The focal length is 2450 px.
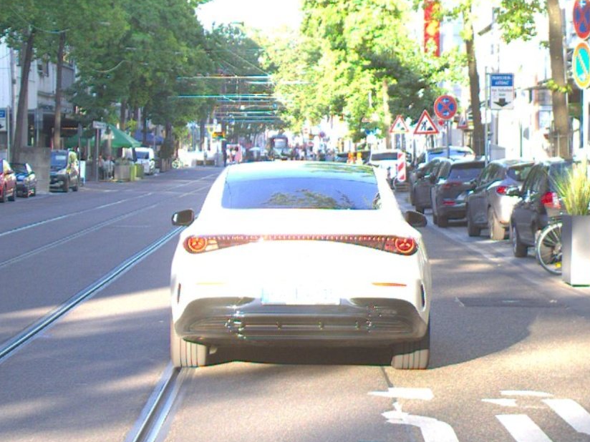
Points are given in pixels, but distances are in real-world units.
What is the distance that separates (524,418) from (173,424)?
79.9 inches

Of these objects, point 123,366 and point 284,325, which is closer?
point 284,325

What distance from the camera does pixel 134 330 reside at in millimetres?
20563

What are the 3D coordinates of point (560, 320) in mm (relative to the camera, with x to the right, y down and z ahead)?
(2362, 884, 21886)

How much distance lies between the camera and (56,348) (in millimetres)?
18863

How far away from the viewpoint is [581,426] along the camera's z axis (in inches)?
541

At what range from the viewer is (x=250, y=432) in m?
13.3

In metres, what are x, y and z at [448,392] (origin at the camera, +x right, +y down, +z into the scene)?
(0.97, 1.08, 15.60)

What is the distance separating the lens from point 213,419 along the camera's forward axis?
547 inches

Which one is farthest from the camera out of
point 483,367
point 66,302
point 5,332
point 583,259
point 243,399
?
point 583,259

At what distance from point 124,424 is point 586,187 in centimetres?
1622

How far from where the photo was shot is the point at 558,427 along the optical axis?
13674 millimetres

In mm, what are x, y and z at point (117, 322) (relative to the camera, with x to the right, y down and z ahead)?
(-1554, 880, 21423)

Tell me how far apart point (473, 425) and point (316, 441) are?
3.93 ft

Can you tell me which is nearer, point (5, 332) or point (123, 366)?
point (123, 366)

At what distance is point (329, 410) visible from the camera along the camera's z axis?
1439 centimetres

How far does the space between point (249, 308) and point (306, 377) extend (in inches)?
27.1

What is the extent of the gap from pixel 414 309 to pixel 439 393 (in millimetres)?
781

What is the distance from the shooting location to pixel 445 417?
14.1 m

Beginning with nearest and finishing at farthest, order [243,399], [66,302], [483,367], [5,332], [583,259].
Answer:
[243,399] < [483,367] < [5,332] < [66,302] < [583,259]

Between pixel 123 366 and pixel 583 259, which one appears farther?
pixel 583 259

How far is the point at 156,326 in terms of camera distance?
21.2 metres

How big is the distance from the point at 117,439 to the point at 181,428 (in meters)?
0.75
